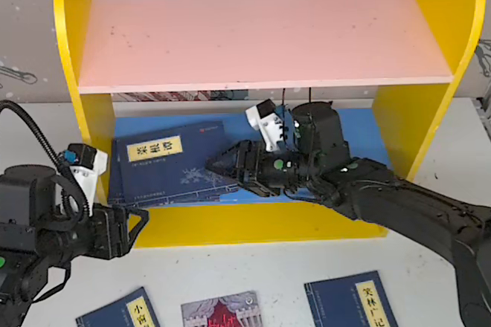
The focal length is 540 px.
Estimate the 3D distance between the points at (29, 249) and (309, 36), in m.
0.463
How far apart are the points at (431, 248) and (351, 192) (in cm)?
13.0
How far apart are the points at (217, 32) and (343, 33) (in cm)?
17.7
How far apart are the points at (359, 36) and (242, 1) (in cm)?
18.5
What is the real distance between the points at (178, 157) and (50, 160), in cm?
27.5
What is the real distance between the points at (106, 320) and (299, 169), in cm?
41.1
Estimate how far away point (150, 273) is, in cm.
96.7
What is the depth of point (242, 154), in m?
0.819
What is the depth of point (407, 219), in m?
0.620
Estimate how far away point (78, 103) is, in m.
0.710
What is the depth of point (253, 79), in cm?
69.4
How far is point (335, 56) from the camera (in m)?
0.736
